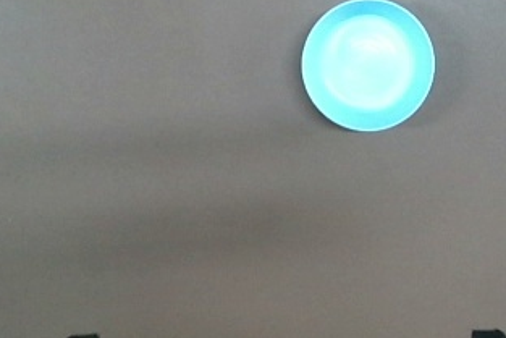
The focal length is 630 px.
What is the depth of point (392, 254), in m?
0.624
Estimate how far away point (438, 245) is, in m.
0.621
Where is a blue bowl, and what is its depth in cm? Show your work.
Position in the image: (366, 63)
Edges: (301, 65), (435, 65)
Size in pixels = 435 - 301 = 134 px
True size ≈ 12.2 cm
Depth = focal length · true size / size in pixels = 630 · 12.2 / 134 = 57.4 cm
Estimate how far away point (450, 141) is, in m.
0.609
